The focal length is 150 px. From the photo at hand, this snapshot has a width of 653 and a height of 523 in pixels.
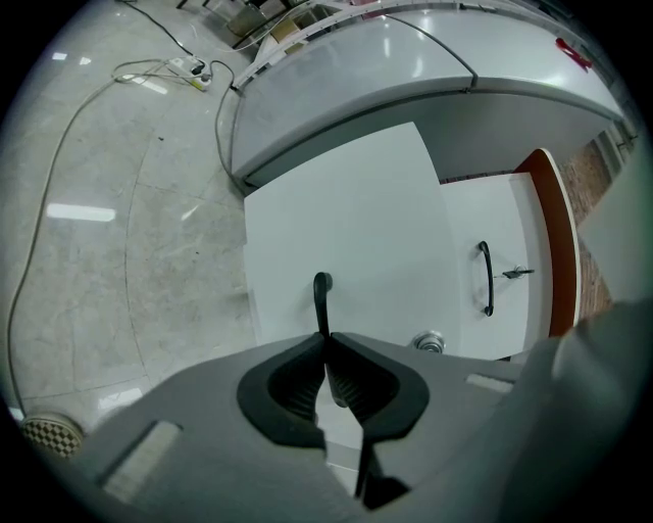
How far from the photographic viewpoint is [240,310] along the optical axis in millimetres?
407

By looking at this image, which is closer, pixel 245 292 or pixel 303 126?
pixel 303 126

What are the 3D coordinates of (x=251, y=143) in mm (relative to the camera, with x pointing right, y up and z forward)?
(-215, 335, 341)

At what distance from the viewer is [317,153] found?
0.386 metres

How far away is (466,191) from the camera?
187 mm

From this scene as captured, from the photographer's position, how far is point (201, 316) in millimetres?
309

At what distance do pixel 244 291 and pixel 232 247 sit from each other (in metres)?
0.137

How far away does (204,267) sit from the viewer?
13.26 inches

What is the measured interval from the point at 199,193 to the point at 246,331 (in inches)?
16.54

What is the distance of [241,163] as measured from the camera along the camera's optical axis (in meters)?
0.355

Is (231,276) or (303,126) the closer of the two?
(303,126)

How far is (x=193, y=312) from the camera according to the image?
0.292 metres

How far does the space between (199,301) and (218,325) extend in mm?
81

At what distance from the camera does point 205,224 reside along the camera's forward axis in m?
0.349

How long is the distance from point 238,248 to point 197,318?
22.9 centimetres

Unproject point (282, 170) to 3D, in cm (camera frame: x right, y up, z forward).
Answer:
(-14.8, 29.7, 43.6)

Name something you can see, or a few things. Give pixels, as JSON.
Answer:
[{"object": "black handle", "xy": [322, 295]}]

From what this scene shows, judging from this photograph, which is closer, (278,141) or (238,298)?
(278,141)
